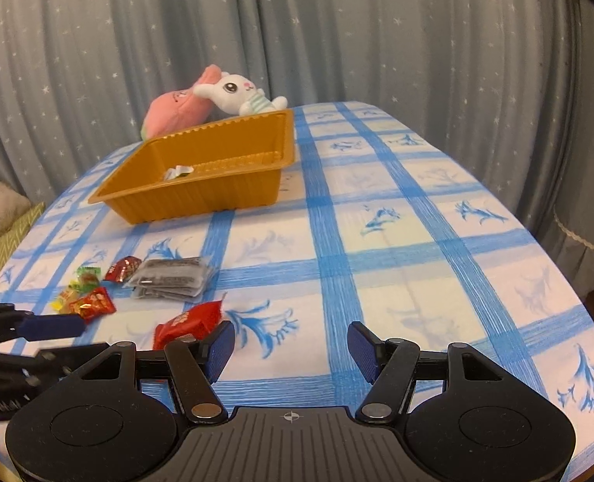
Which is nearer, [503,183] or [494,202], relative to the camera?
[494,202]

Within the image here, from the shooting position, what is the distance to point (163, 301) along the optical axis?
0.778 ft

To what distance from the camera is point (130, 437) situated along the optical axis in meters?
0.040

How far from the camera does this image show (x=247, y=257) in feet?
0.898

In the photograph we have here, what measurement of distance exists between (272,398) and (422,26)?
3.127 feet

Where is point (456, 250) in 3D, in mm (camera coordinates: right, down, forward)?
(149, 7, 242)

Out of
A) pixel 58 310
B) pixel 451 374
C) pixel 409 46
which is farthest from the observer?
pixel 409 46

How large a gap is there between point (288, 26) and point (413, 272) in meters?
0.749

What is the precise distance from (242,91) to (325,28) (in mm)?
399

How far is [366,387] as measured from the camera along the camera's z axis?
15.9 cm

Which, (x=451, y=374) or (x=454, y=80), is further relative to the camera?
(x=454, y=80)

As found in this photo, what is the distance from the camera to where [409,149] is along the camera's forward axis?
43.1 cm

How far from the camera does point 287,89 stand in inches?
30.15

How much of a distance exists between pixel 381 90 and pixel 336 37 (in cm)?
22.0

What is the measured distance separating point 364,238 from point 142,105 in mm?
857

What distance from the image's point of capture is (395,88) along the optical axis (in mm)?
782

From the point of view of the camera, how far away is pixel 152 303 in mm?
237

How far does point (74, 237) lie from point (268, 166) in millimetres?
339

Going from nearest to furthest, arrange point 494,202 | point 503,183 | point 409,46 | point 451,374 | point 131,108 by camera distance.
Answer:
point 451,374 < point 494,202 < point 409,46 < point 131,108 < point 503,183

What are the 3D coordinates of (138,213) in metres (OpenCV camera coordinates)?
(-0.206, -0.039, 0.339)

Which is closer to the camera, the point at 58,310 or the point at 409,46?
the point at 58,310

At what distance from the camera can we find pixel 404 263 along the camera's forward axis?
240mm

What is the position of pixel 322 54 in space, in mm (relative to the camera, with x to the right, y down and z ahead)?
(78, -553, 728)
